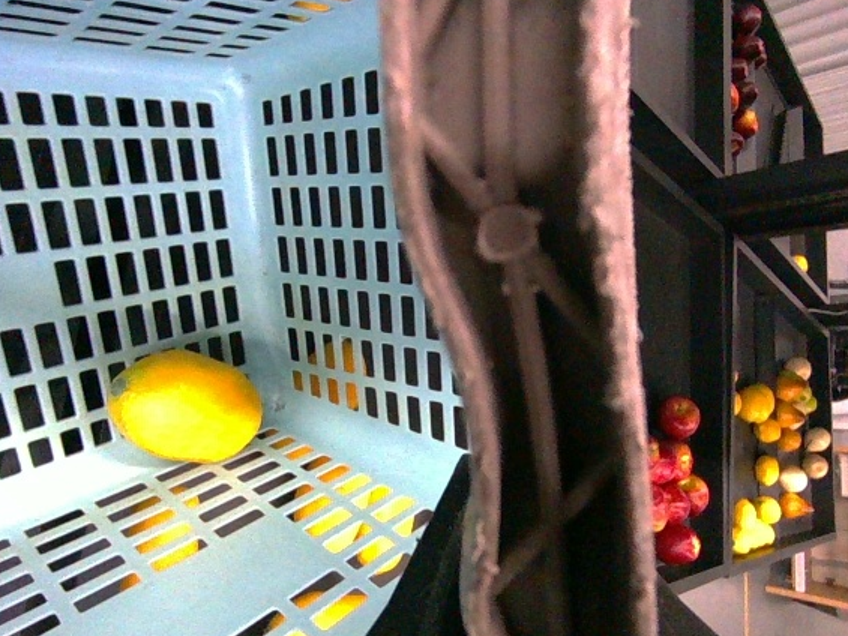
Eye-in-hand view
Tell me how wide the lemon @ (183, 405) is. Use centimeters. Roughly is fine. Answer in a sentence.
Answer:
A grasp on the lemon @ (183, 405) requires a jaw opening of about 7cm.
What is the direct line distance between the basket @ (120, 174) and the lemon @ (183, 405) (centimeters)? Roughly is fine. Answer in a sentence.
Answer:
The vector from the basket @ (120, 174) to the lemon @ (183, 405) has a length of 11cm.
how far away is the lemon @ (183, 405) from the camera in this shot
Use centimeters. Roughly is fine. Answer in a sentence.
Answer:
Measured from the camera, the lemon @ (183, 405) is 29cm away.
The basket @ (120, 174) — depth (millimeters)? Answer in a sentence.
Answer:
The range from the camera to the basket @ (120, 174) is 284mm.
